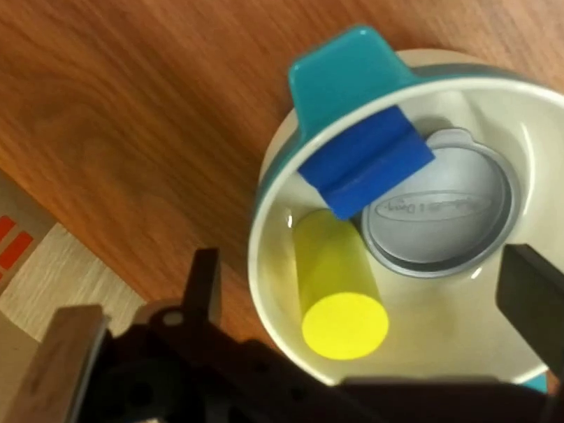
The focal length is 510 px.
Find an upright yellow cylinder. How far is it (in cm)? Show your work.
Position in the image: (337, 273)
Edges: (297, 288), (375, 281)
Size in pixels = √((375 - 297)² + (288 - 281)²) = 78 px
True size ≈ 2.8 cm
Depth = focal length × true size / size in pixels = 510 × 2.8 / 78 = 18.3 cm
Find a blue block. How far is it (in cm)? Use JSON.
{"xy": [368, 161], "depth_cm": 17.0}
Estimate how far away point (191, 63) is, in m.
0.199
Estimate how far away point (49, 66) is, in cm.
20.0
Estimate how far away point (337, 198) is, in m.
0.175
